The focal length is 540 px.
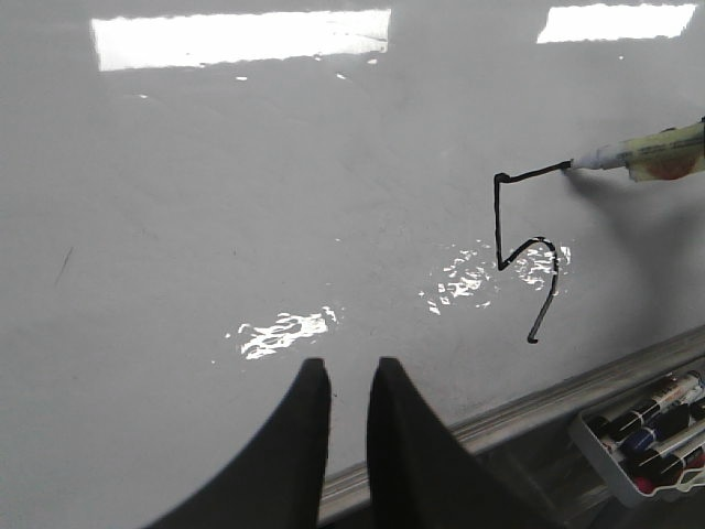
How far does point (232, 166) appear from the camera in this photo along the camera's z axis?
10.59 inches

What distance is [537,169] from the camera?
35.2cm

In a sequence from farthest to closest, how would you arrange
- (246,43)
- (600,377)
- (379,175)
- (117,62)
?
(600,377), (379,175), (246,43), (117,62)

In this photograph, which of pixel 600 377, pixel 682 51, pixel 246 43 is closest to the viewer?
pixel 246 43

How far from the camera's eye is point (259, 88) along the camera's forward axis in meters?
0.28

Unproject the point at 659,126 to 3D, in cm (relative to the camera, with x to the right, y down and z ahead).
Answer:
(22.6, -8.6, 40.6)

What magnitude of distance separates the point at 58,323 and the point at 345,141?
0.16 meters

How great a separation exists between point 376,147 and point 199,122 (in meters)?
0.10

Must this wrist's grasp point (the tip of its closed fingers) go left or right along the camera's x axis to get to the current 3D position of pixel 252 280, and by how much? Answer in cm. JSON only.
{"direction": "left", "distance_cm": 4.9}

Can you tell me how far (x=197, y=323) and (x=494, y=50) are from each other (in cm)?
24.5

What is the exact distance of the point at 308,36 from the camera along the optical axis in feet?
0.96

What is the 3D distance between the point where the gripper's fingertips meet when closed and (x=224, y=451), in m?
0.17

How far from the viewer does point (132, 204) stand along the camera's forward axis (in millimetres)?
248

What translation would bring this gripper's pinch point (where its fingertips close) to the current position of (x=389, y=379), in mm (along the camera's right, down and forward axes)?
(7, -8, -16)

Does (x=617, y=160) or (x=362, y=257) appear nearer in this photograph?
(x=362, y=257)

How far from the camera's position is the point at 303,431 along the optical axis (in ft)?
0.27

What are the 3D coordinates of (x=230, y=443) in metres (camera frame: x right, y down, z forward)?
(-0.058, 0.095, 0.257)

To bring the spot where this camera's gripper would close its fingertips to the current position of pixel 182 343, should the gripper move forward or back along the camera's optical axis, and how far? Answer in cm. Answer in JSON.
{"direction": "forward", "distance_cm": 13.6}

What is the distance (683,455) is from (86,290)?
0.52 meters

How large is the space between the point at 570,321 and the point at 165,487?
254 millimetres

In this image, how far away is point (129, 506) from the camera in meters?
0.24

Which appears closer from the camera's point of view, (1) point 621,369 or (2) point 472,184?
(2) point 472,184

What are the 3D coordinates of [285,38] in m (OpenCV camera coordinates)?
(-0.036, -0.108, 0.287)

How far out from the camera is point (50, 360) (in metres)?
0.23

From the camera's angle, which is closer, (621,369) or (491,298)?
(491,298)

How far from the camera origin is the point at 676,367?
384 millimetres

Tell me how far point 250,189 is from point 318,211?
3.8cm
